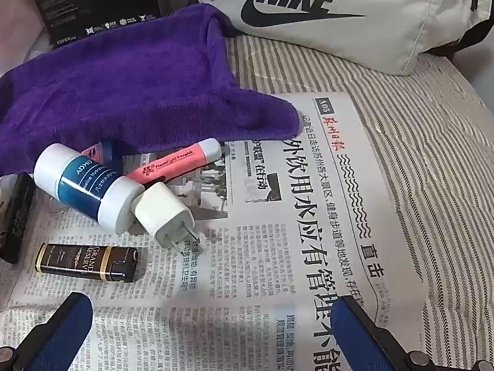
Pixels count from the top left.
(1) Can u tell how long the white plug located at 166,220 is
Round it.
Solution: About 4 centimetres.
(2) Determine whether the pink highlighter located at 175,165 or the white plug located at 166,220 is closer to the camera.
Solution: The white plug.
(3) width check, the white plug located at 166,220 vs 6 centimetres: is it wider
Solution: No.
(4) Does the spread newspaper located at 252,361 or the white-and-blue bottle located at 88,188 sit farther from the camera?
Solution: The white-and-blue bottle.
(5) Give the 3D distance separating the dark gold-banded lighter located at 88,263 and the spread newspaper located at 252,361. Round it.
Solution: About 11 centimetres.
